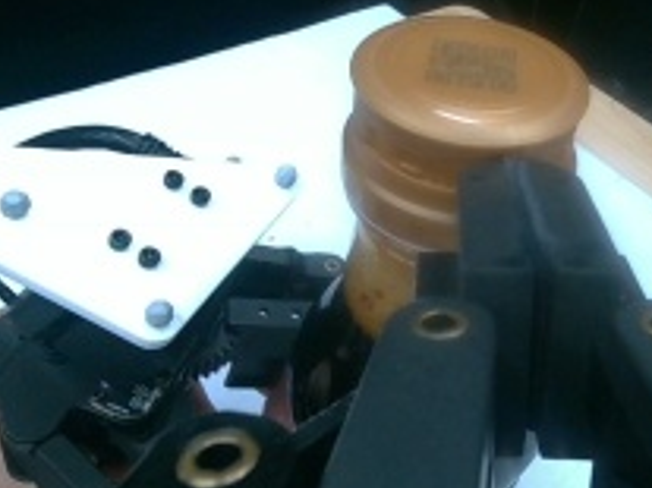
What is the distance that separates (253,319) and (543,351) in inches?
5.49

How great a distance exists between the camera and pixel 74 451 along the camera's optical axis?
0.551 ft

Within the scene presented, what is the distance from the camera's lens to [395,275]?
0.377ft

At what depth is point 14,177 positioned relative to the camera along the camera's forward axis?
138mm

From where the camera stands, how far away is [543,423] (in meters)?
0.079

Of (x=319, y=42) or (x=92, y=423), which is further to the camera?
(x=319, y=42)

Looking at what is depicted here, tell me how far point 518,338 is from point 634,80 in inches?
64.13

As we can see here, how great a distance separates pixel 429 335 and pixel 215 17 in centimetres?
97.0

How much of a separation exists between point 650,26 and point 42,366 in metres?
1.539

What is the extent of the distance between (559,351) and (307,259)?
0.156 meters

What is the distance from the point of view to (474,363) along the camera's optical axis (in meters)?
0.065

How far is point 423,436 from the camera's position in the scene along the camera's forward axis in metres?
0.058

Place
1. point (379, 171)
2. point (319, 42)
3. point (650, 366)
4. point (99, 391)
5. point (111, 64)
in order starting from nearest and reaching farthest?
point (650, 366) < point (379, 171) < point (99, 391) < point (319, 42) < point (111, 64)

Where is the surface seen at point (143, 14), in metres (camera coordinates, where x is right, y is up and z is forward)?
(-0.224, 0.291, 0.900)

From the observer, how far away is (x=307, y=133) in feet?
1.550

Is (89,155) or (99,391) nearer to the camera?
(89,155)

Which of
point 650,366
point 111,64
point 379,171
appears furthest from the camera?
point 111,64

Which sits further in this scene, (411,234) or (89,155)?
(89,155)

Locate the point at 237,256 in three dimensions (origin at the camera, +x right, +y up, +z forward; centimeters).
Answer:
(-1.8, -0.2, 15.2)

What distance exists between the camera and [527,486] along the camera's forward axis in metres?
0.304

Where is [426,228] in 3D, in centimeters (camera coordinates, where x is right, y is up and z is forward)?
(1.5, 0.2, 9.9)

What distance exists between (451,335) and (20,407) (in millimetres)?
132

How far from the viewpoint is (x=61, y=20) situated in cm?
84.2
